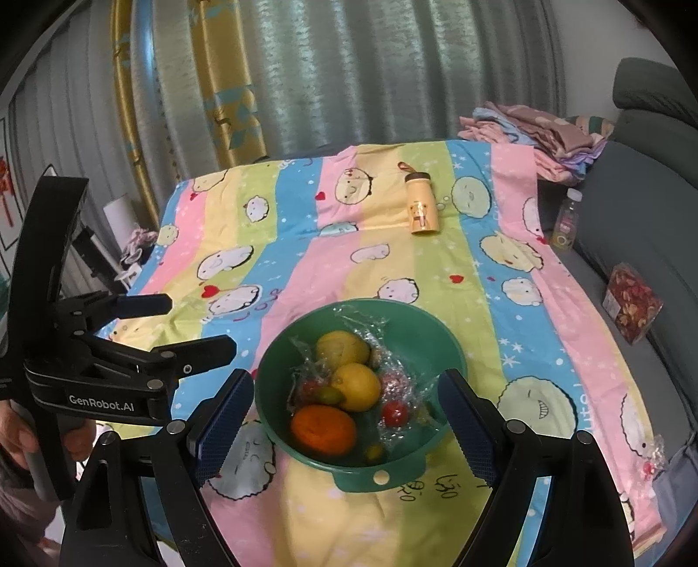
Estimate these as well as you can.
Which sits in front relative to the camera, the small green fruit @ column 330, row 396 or the green bowl @ column 430, row 344? Reply in plain English.
Pretty sure it's the small green fruit.

Judge whether the yellow bottle @ column 421, row 209 lies more than 30 inches away from the camera. Return a boolean.
False

Which one's further back, the surface at column 526, row 160 or the surface at column 201, row 352? Reply in plain English.
The surface at column 526, row 160.

Compute the depth of the surface at column 190, row 240 in camera coordinates. Reply in plain English.
Maybe 28.2 inches.

